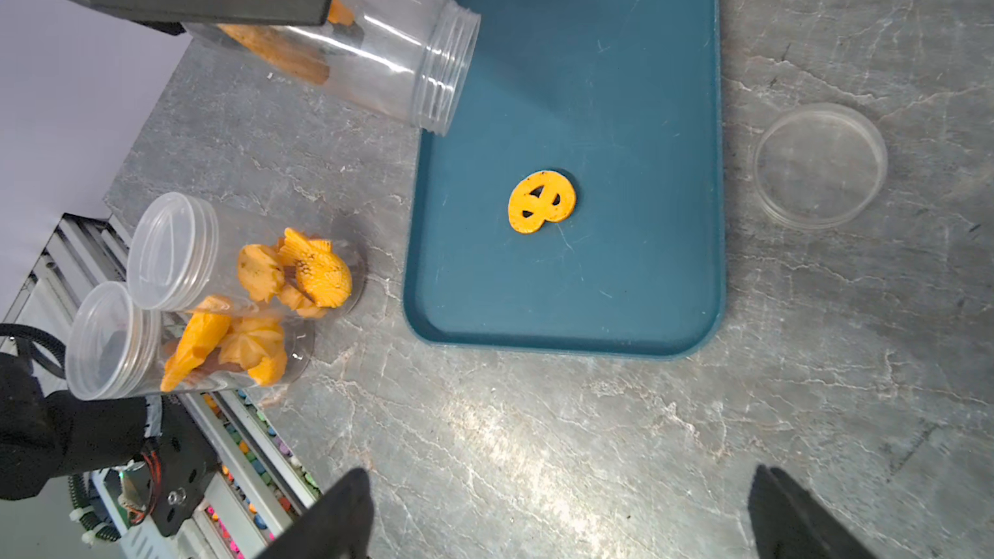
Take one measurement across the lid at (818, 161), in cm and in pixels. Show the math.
Actual span ~ 6.6 cm
Edges: (797, 108), (843, 223)
Span in the image = sqrt((843 - 797)**2 + (223 - 108)**2) = 124 px
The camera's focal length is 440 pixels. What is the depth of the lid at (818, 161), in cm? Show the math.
Distance = focal length * actual span / span in the image = 440 * 6.6 / 124 = 23.4 cm
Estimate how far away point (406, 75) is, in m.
0.202
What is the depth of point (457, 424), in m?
0.297
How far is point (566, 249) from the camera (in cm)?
29.1
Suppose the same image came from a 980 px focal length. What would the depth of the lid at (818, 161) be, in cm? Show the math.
Distance = focal length * actual span / span in the image = 980 * 6.6 / 124 = 52.2 cm
